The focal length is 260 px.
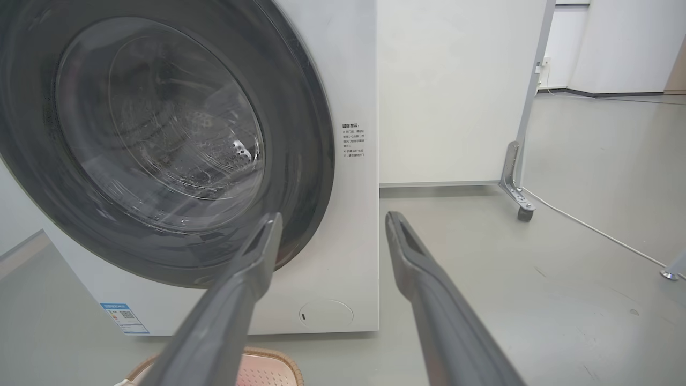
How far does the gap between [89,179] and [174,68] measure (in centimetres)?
23.6

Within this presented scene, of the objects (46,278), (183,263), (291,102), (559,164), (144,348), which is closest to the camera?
(291,102)

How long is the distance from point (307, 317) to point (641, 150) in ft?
6.412

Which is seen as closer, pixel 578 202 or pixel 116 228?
pixel 116 228

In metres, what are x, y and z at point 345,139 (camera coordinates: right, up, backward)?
(0.003, 0.103, -0.372)

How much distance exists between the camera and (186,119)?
392 mm

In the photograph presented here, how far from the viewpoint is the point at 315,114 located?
13.03 inches

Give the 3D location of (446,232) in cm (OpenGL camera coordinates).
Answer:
(35.4, -7.0, -91.1)

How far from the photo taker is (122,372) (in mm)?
571

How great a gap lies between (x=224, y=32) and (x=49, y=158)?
338mm

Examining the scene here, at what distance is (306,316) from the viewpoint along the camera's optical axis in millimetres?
557

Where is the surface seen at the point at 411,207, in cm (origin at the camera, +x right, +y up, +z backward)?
(27.8, 2.0, -107.9)

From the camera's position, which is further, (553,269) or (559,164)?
(559,164)

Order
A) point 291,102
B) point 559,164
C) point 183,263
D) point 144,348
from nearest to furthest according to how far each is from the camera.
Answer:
1. point 291,102
2. point 183,263
3. point 144,348
4. point 559,164

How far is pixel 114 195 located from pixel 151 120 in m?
0.146

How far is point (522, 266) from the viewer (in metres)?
0.747

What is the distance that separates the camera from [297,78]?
0.311 metres

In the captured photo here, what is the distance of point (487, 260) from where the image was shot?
78.3cm

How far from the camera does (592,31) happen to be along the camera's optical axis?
7.419 feet

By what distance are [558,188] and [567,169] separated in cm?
25.9

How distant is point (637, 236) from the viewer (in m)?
0.789

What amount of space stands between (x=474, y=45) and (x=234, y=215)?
87.8 cm

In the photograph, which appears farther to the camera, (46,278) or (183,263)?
(46,278)
